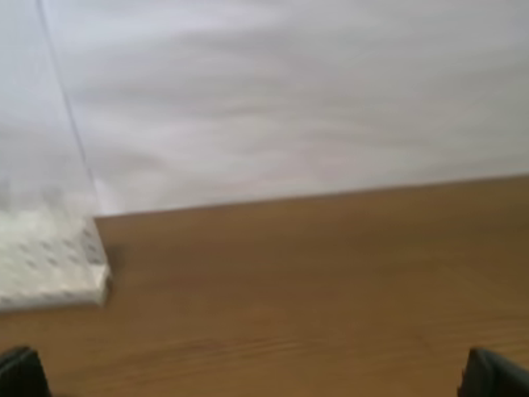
Before grasping the white perforated plastic rack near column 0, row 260, should you move the gripper right?
=> Nope
Along the viewing direction, how far away is the white perforated plastic rack in metres?
=> Roughly 0.418 metres
